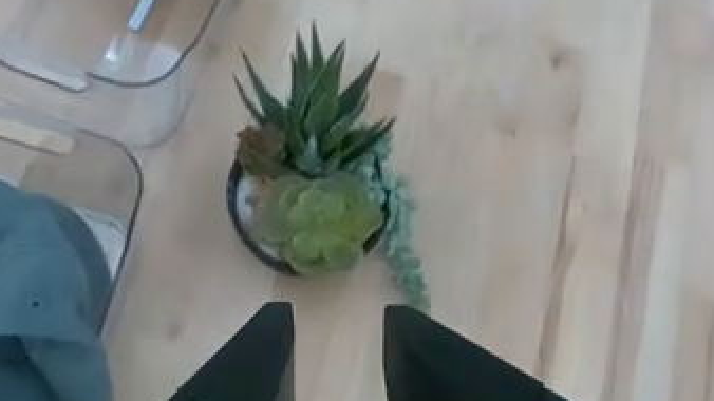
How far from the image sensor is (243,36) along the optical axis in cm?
52.8

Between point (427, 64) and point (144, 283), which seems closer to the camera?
point (144, 283)

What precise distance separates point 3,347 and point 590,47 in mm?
507

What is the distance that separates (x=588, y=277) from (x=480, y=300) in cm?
8.4

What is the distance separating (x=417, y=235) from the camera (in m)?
0.498

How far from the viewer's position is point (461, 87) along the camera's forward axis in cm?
55.3

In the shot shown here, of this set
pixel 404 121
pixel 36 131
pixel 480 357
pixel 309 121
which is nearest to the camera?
pixel 480 357

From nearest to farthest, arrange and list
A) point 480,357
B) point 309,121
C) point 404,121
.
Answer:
point 480,357 → point 309,121 → point 404,121

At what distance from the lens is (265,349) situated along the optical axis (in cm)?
8.6

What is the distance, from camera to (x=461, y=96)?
1.802ft

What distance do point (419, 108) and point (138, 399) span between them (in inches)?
11.61

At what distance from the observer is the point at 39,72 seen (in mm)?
479

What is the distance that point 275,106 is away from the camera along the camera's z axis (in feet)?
1.368

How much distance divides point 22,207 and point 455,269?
294mm

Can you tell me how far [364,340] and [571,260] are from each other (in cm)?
16.6

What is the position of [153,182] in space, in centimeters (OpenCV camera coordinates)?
(-14.4, -1.3, 46.9)

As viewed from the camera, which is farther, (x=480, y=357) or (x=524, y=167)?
(x=524, y=167)

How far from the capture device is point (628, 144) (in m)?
0.566

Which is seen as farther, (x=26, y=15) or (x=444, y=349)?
(x=26, y=15)

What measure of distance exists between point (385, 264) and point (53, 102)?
26.6 centimetres

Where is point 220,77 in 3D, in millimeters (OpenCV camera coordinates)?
(-104, -93, 510)

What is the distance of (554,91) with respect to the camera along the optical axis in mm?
570

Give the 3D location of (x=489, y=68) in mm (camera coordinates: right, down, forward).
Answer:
(103, -105, 566)
